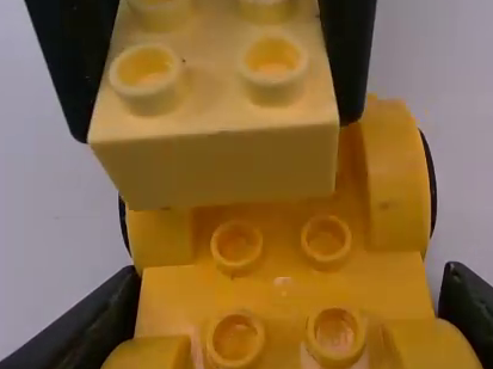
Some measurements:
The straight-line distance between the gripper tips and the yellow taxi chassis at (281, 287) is 0.6 inches.
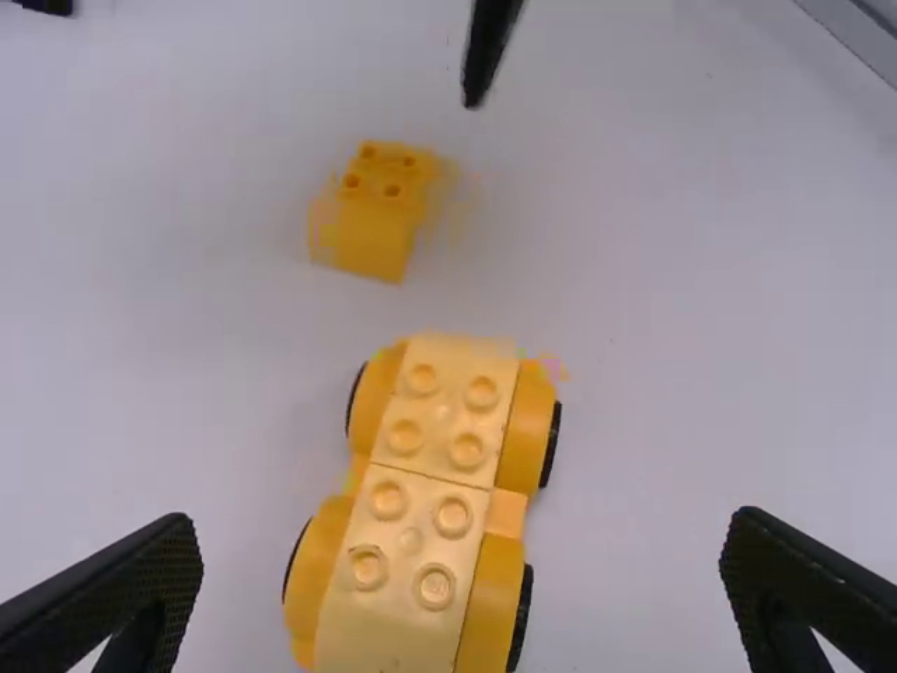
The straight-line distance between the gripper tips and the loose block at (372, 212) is 5.4 inches.
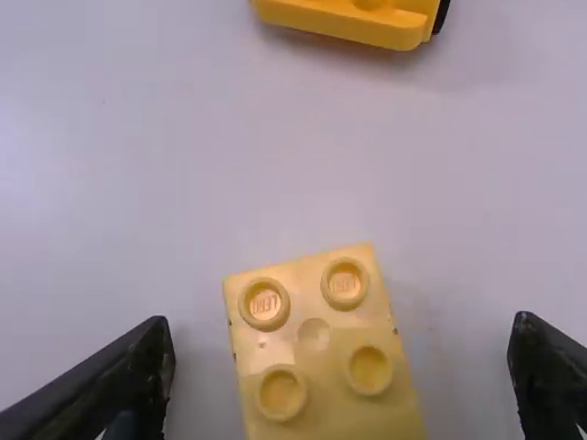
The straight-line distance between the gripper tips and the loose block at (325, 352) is 0.6 inches.
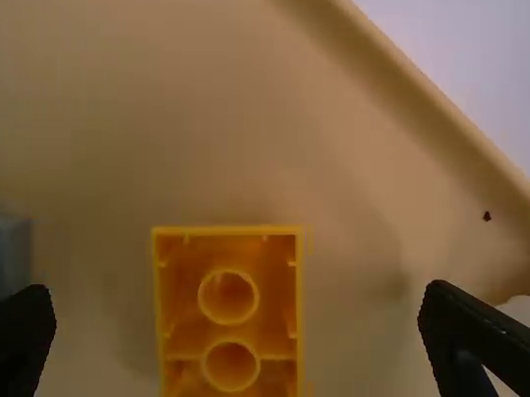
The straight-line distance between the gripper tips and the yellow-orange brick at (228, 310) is 0.2 inches.
